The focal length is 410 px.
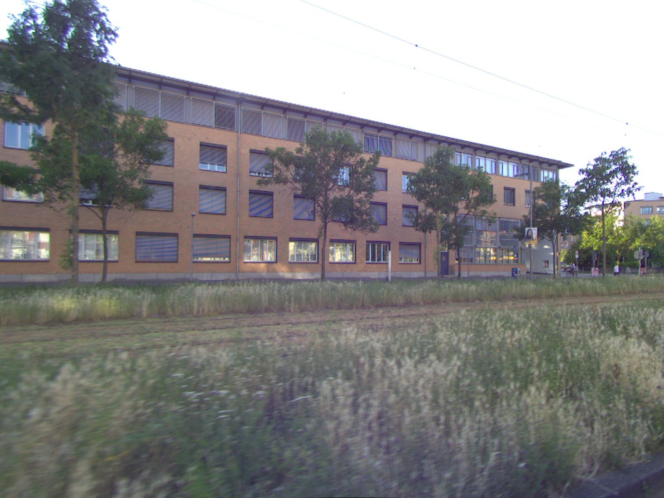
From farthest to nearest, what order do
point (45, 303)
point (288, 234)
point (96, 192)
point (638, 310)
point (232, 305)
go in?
point (288, 234)
point (96, 192)
point (232, 305)
point (45, 303)
point (638, 310)

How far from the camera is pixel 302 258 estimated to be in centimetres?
3518

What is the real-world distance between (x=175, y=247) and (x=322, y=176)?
1182 centimetres

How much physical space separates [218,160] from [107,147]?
950 centimetres

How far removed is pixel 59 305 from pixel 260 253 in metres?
24.3

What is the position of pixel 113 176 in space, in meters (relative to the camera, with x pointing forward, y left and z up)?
(19.36, 9.97, 3.21)

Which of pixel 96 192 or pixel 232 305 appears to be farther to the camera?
pixel 96 192

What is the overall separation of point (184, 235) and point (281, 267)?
25.6 feet

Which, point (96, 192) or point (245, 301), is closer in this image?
point (245, 301)

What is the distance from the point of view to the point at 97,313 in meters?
9.79

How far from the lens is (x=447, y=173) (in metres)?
17.1

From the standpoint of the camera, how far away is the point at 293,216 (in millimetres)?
34743

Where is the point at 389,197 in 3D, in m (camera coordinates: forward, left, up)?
(39.02, -5.60, 4.77)

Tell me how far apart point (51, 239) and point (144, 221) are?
5.41 metres

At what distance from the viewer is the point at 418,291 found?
1443 centimetres

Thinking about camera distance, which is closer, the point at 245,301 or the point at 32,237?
the point at 245,301

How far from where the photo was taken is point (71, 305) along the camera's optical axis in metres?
9.66

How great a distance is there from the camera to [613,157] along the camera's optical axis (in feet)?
74.8

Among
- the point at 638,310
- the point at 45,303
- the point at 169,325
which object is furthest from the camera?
the point at 45,303

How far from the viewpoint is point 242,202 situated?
3259 cm

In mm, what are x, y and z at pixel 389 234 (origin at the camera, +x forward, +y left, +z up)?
(38913, -5484, 1373)

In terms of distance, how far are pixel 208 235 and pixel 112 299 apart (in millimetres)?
21833

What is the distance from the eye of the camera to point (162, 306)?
10664 mm
